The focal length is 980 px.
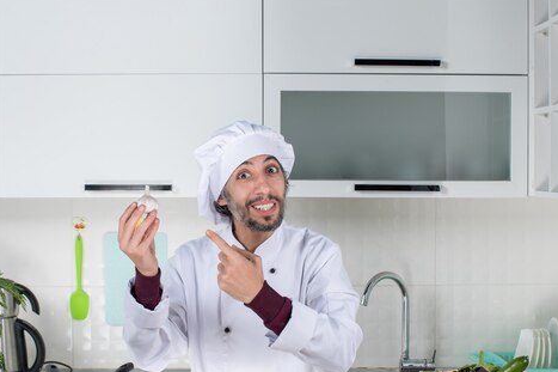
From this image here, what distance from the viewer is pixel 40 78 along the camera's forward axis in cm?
296

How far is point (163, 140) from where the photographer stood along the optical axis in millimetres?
2970

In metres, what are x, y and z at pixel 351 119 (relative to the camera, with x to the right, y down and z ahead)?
(0.23, -0.21, 3.06)

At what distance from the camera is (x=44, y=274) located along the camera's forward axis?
336cm

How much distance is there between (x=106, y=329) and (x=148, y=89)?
0.90 metres

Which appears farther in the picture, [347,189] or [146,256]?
[347,189]

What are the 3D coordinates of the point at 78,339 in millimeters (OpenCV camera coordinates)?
(-687, 524, 3360)

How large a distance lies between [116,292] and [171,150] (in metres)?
0.65

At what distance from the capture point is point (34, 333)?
10.1 ft

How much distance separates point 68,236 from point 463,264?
137 centimetres

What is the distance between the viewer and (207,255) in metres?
2.57

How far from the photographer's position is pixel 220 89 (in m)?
2.97

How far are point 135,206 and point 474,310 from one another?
1.82 m

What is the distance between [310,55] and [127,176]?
663 millimetres

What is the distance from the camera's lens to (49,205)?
3.37m

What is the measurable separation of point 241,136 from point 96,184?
2.37 feet

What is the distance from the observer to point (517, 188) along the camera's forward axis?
306 centimetres

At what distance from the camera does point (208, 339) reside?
2524mm

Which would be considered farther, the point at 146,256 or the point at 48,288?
the point at 48,288

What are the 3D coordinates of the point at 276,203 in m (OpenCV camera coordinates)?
(-0.01, 0.04, 2.32)

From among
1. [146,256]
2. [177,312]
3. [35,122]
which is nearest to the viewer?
[146,256]

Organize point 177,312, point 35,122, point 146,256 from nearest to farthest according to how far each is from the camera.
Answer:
point 146,256, point 177,312, point 35,122
